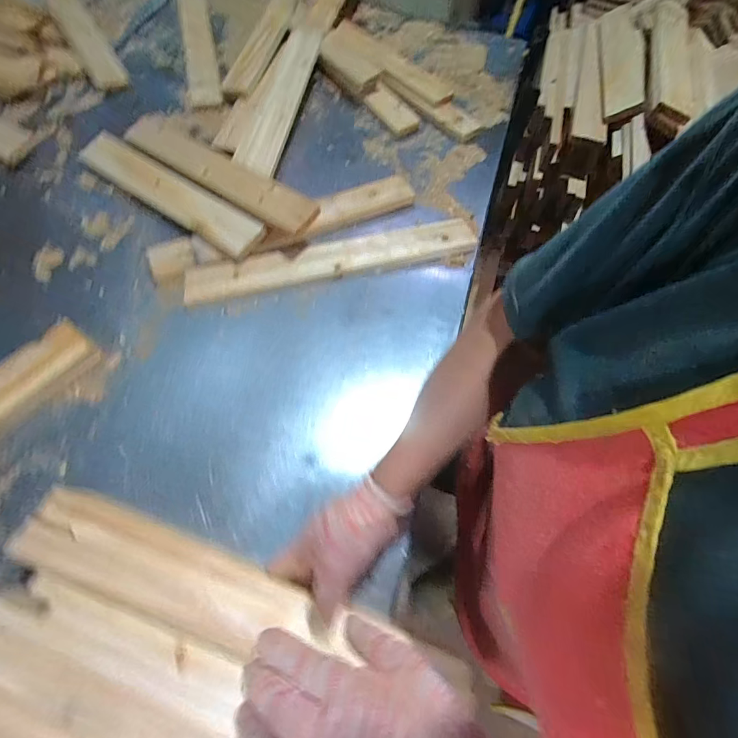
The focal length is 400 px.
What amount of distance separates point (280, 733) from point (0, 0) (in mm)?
1660

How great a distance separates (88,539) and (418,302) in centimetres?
56.3

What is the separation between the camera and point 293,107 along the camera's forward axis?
0.893 m

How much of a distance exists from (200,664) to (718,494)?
46.6 cm

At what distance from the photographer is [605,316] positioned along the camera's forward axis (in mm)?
220

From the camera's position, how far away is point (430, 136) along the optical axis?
94.3 centimetres

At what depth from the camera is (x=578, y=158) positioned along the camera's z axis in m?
0.885

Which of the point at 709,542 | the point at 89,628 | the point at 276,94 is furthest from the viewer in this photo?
the point at 276,94

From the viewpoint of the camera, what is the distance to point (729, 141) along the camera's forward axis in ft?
0.573

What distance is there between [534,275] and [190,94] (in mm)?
1040

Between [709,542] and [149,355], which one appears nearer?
[709,542]

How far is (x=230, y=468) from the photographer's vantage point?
56.5 centimetres

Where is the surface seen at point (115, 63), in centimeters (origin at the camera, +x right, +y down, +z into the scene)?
(-61.4, -74.4, 95.4)

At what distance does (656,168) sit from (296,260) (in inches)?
23.04

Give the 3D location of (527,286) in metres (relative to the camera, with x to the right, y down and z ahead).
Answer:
(0.125, -0.066, 0.315)

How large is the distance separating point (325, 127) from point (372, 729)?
1.053 m

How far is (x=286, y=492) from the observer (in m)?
0.557

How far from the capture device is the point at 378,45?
3.671ft

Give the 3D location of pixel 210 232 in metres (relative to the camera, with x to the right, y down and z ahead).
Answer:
(-0.283, -0.246, 0.713)

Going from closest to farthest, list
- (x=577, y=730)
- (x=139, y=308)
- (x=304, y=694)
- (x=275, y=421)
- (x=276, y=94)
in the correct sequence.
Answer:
(x=577, y=730)
(x=304, y=694)
(x=275, y=421)
(x=139, y=308)
(x=276, y=94)

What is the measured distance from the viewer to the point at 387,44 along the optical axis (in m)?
1.140

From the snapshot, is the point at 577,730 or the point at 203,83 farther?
the point at 203,83

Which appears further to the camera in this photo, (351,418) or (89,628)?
(351,418)
